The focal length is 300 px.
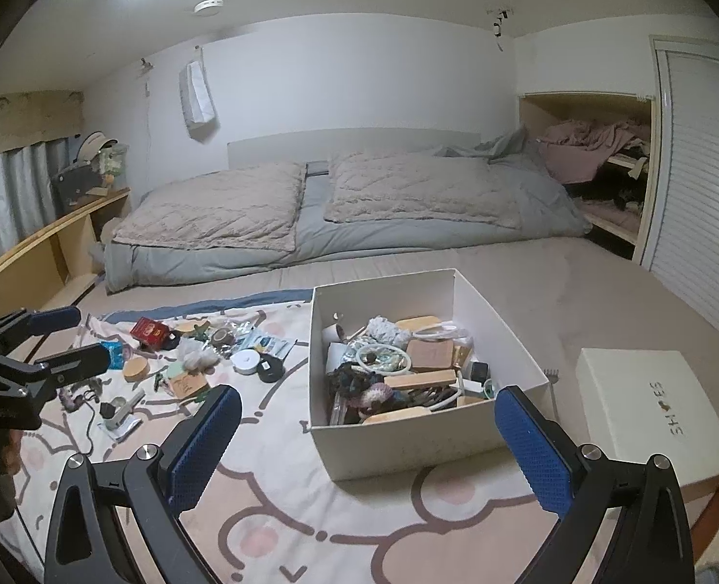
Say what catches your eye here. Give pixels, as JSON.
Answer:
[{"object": "white box lid", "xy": [654, 405]}]

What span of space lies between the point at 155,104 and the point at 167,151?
257 mm

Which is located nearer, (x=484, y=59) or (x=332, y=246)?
(x=332, y=246)

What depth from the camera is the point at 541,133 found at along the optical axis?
118.1cm

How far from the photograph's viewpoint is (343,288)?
0.534 m

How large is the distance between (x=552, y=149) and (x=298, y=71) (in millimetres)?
1156

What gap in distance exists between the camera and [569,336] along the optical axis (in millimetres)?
507

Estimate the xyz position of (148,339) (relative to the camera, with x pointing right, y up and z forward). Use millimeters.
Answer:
(-459, -98, 527)

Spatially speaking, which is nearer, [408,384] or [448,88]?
[408,384]

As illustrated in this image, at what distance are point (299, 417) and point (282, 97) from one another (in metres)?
1.225

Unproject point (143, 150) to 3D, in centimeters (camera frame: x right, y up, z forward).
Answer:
(-102.1, 67.2, 101.9)

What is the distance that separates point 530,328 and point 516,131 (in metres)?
1.094

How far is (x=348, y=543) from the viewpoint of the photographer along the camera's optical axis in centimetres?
23.2

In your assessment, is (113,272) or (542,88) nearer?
(113,272)

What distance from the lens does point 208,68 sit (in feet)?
2.977

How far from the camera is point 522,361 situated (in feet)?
1.069

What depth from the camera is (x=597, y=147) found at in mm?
796

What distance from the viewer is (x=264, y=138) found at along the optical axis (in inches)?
44.15
